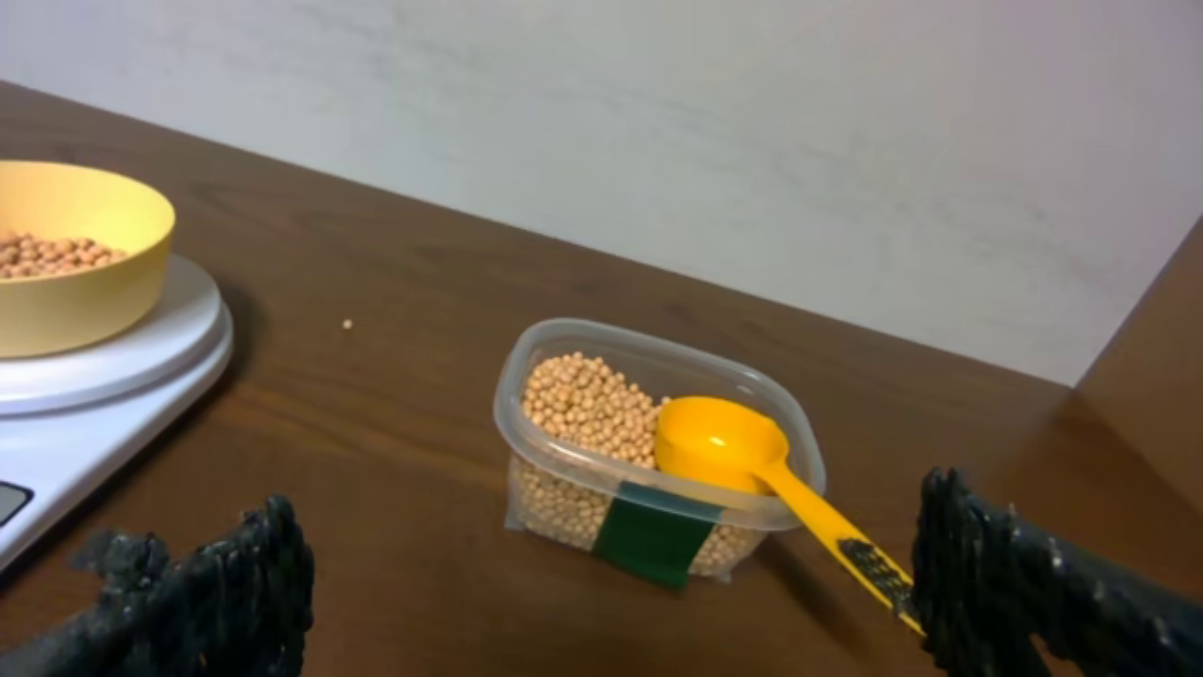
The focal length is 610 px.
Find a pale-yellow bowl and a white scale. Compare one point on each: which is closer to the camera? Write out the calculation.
Pale-yellow bowl: pixel (64, 200), depth ≈ 31.1 cm
White scale: pixel (94, 397), depth ≈ 26.0 cm
Comparison: 26.0 < 31.1
Closer to the camera: white scale
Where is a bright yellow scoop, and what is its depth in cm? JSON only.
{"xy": [720, 442], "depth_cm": 30.0}
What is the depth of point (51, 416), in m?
0.255
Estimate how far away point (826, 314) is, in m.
0.637
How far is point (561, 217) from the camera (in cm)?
60.4
